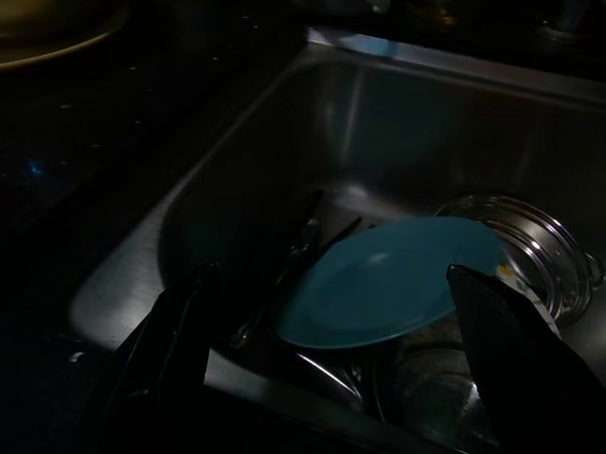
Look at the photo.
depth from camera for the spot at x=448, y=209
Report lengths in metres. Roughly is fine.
0.46 metres
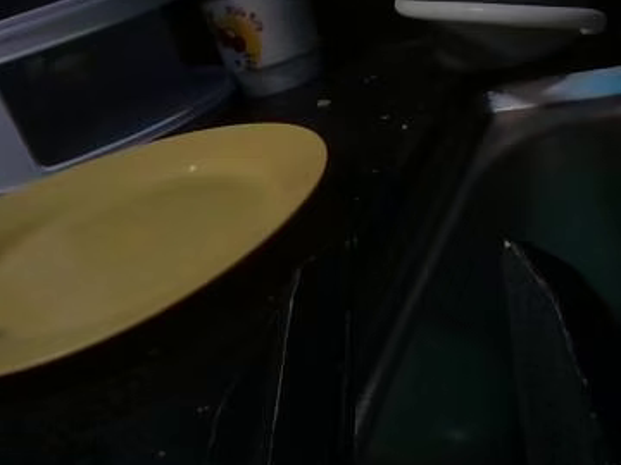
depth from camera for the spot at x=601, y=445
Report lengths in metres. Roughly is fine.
0.07 metres
